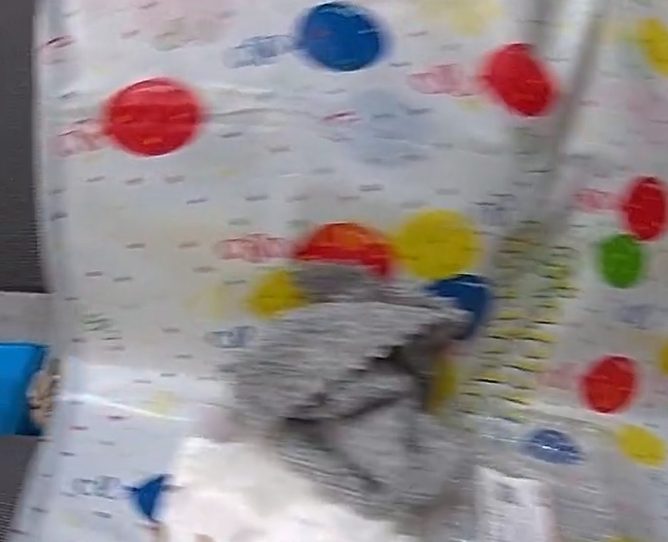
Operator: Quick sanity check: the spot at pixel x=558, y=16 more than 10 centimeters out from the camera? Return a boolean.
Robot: True
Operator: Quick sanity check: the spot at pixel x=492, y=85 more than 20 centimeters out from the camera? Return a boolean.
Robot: True
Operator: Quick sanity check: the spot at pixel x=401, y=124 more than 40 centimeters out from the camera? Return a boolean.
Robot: False
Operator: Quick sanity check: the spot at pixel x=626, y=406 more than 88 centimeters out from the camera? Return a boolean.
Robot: False
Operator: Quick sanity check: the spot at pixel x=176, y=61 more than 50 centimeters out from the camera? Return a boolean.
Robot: False
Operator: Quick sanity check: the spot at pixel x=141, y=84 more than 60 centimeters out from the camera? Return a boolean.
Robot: False
